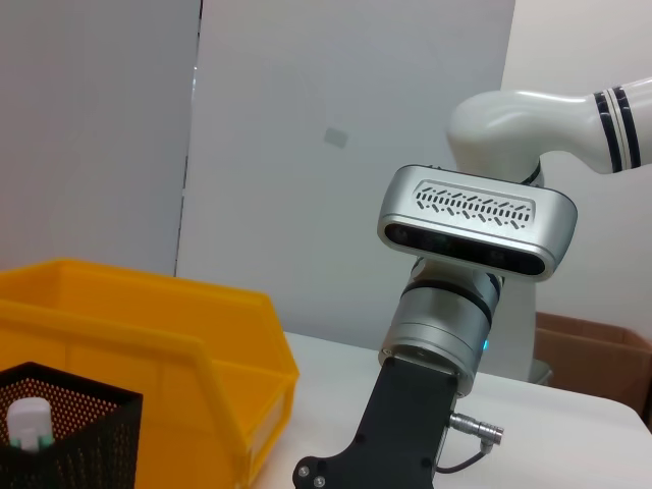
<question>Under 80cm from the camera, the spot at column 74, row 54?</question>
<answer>yes</answer>
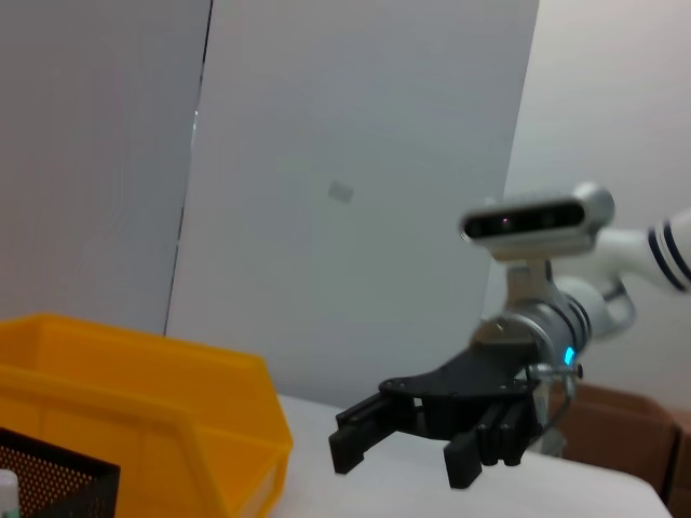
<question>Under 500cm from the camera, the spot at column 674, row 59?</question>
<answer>yes</answer>
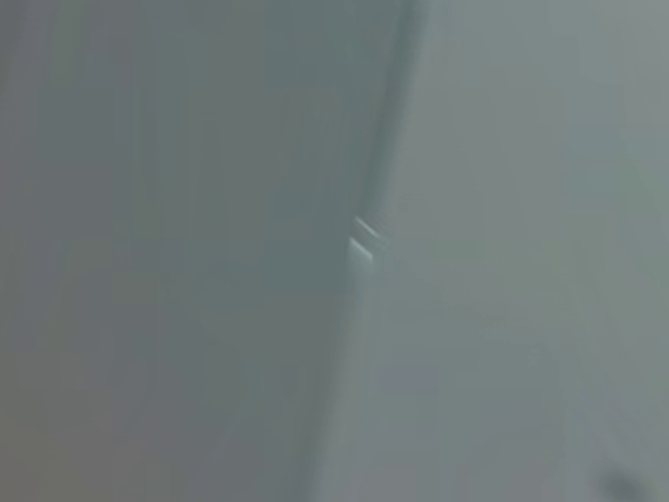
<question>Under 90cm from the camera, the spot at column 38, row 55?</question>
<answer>yes</answer>
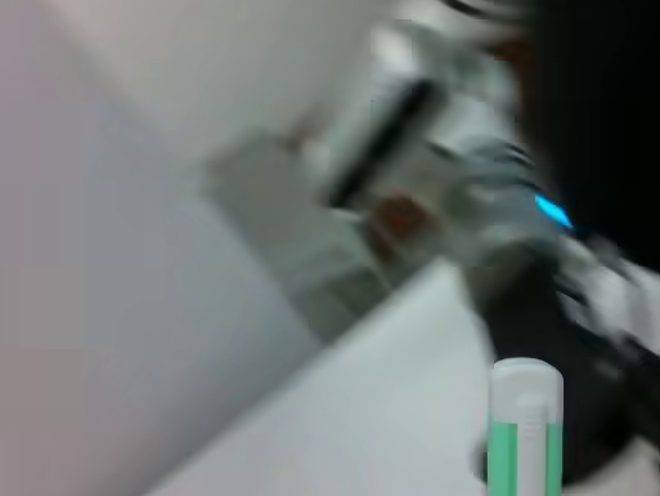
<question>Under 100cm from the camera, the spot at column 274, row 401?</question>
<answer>yes</answer>
